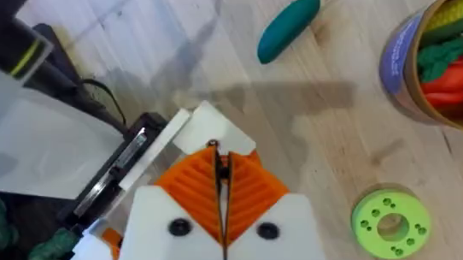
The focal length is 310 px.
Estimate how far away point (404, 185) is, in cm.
39.2
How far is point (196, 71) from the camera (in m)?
0.39
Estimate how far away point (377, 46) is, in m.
0.37
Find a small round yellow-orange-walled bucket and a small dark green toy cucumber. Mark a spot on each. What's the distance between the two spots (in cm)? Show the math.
Small round yellow-orange-walled bucket: at (420, 70), depth ≈ 30.0 cm
Small dark green toy cucumber: at (289, 29), depth ≈ 34.6 cm
Offset in the image plane ≈ 12.9 cm
Depth offset = 34.6 - 30.0 = 4.6 cm
Distance = √(offset in the image plane² + depth offset²) = √(12.9² + 4.6²) = 13.7 cm
